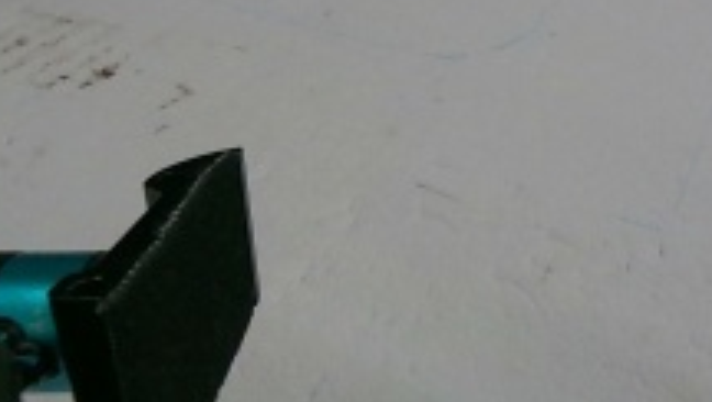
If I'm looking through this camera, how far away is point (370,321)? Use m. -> Maybe 0.162 metres.
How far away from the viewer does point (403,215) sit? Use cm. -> Maybe 18.8 centimetres.
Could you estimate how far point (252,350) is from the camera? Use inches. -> About 6.2 inches from the camera.
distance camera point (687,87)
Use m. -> It's 0.225 metres away.
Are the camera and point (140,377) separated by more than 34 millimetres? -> yes
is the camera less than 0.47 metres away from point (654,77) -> yes
